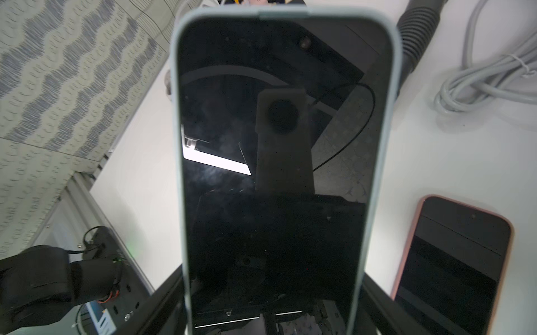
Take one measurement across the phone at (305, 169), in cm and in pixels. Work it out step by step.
Physical size ≈ 7.2 cm
Edges: (179, 169), (379, 170)
Apparent size = √((379 − 179)² + (170 − 169)²) = 200 px
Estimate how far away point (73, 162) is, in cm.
49.3
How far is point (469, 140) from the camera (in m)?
0.218
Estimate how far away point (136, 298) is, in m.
0.322
